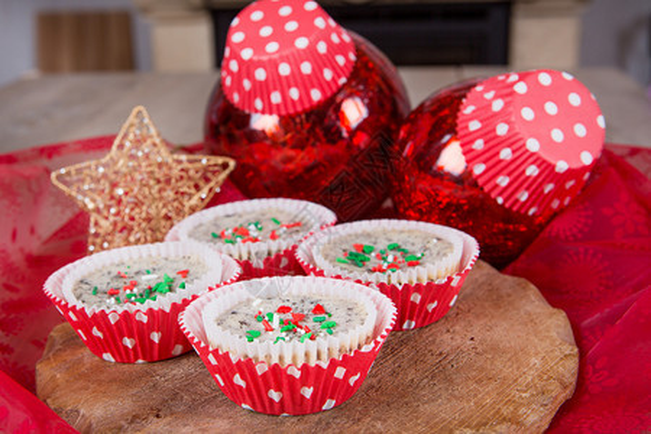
Tell me how wide the cupcake at <290, 340> is. No need to be exact. 64 mm
Does a 200 mm opening suffice to grasp the gold glitter star ornament at <141, 185> across its width? yes
Okay, and how long is the frosting-free cupcake top at <253, 226>? No need to be exact. 72 mm
How long would the cupcake top at <290, 318> be if I held it up to a ruler? No need to be exact. 59 mm
What's the range from the camera to the frosting-free cupcake top at <253, 226>? No need to be exact. 457 mm
